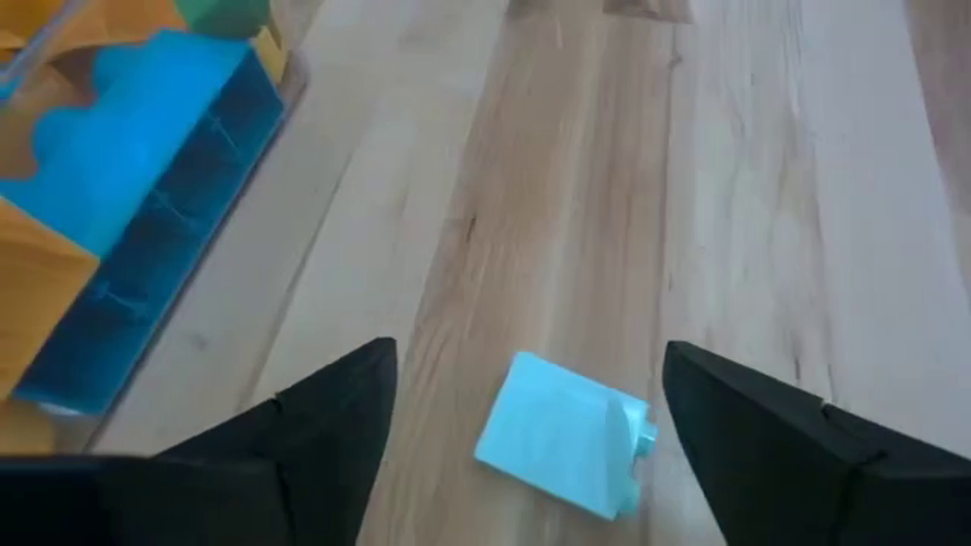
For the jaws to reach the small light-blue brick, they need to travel 1.1 centimeters right, 3.1 centimeters down and 1.2 centimeters forward.
